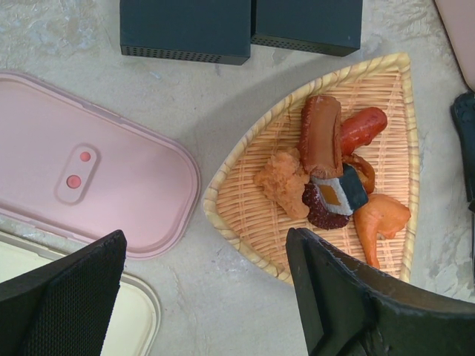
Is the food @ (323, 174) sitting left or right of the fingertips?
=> I'm going with right.
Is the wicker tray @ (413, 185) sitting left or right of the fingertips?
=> I'm going with right.
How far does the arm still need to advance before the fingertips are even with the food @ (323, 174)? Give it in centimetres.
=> Approx. 8.1 cm.
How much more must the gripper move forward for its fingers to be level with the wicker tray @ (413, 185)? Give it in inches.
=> The wicker tray @ (413, 185) is 4.8 in ahead.
